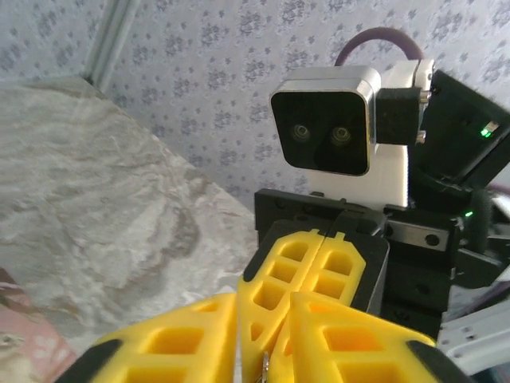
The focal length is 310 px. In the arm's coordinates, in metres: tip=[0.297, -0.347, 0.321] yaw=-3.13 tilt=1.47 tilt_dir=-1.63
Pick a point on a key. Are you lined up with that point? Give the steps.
Key: pixel (264, 369)
Spot straight below the gripper: below the image
Error right in the image ≈ 0.013 m
Error up in the image ≈ -0.005 m (measured parallel to the ground, though from here the point appears above the landing spot)
Image right, in the arm's axes = (cos(yaw), sin(yaw)) = (cos(-3.13), sin(-3.13)) = (-1.000, -0.012)
Image up, in the arm's axes = (-sin(yaw), cos(yaw)) = (0.012, -1.000)
Move = error right × image right + error up × image up = 0.013 × (-1.000, -0.012) + (-0.005) × (0.012, -1.000) = (-0.013, 0.005) m
Goal = tip + move = (0.297, -0.347) + (-0.013, 0.005) = (0.284, -0.342) m
Length of the move = √((-0.013)² + 0.005²) = 0.014 m
Lined up (within 0.02 m)? 0.014 < 0.02, so yes
